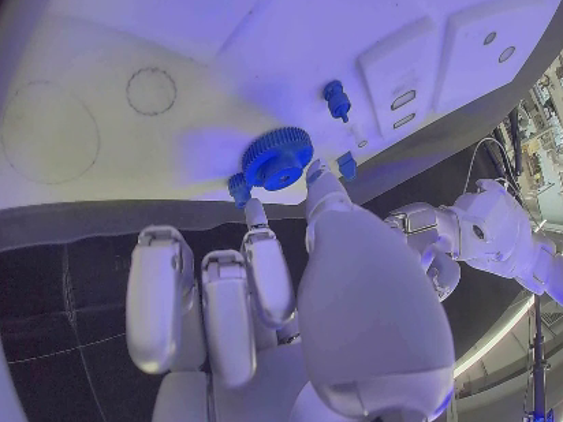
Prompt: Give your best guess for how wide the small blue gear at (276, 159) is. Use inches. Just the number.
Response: 2.2

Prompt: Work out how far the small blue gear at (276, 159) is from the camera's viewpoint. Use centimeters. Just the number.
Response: 13.3

